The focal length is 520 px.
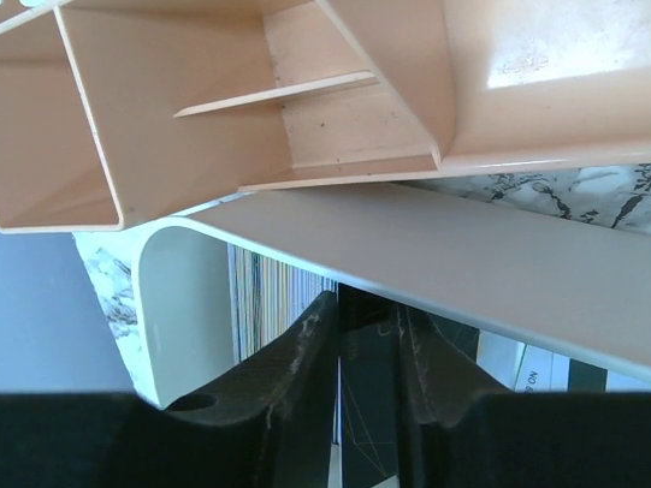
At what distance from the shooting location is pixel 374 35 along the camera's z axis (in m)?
0.12

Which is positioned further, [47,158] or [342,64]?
[47,158]

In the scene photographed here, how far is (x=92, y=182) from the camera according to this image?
23.4cm

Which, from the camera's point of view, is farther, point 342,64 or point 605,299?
point 342,64

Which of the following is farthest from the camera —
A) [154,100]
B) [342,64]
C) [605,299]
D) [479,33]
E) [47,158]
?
[47,158]

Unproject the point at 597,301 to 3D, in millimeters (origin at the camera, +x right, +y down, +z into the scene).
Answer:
(62, 13, 112)

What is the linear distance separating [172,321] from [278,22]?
116 mm

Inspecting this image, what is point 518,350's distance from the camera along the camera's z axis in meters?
0.18

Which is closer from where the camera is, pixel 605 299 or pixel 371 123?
pixel 605 299

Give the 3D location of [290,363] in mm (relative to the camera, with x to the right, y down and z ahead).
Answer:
(-6, 21, 92)

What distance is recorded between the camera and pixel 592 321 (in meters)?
0.10

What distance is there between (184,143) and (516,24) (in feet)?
0.35

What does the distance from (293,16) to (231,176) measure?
0.06 metres

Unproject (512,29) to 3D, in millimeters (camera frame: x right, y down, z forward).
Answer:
(50, -58, 134)

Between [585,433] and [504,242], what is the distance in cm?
12.0

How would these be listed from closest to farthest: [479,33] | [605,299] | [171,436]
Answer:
[171,436] → [605,299] → [479,33]

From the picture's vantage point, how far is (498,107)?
5.54 inches

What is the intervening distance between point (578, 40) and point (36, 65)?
0.666ft

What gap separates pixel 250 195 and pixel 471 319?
9.8cm

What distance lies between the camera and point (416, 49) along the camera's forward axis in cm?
13.1

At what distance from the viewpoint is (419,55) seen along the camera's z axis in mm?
131

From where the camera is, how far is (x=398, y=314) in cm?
12.2

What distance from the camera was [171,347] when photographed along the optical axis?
19.4cm
